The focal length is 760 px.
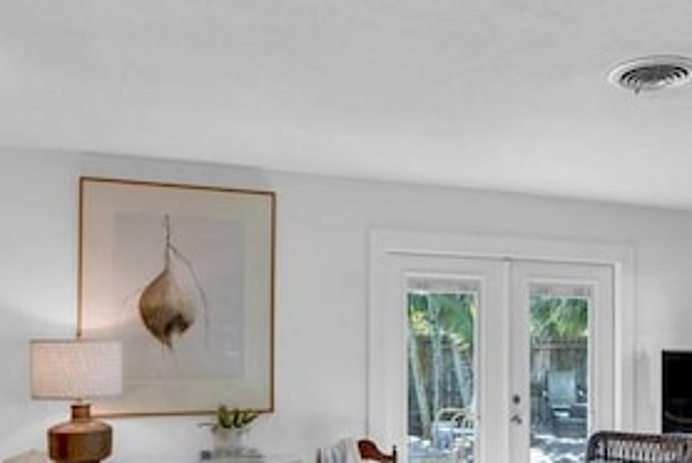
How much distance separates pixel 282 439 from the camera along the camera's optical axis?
14.0 ft

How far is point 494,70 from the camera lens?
275cm

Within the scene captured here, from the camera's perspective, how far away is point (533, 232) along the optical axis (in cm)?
490

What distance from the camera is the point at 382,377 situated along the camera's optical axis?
4.46 m

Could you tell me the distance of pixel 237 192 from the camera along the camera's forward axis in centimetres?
439

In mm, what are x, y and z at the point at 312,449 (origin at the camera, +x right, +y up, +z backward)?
(-187, -1258, -4317)

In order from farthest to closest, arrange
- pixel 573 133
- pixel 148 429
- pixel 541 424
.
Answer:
pixel 541 424
pixel 148 429
pixel 573 133

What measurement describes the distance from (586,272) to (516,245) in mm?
612

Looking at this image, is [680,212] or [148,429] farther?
[680,212]

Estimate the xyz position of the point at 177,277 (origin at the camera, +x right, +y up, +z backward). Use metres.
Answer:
(-0.87, -0.27, -4.25)

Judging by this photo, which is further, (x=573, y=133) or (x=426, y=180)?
(x=426, y=180)

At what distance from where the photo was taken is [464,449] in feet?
15.3

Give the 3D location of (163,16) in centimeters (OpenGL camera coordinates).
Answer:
(-52, 62, -249)

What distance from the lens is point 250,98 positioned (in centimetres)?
321

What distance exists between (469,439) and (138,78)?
9.58ft

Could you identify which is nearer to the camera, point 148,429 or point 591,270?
point 148,429

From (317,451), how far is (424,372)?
0.84m

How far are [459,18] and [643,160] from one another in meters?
1.97

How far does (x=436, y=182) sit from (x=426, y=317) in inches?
32.4

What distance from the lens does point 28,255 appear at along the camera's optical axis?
4093 millimetres

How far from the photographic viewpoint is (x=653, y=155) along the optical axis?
12.4 ft

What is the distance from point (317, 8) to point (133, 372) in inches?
97.2

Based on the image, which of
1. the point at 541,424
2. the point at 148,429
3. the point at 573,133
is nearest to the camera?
the point at 573,133
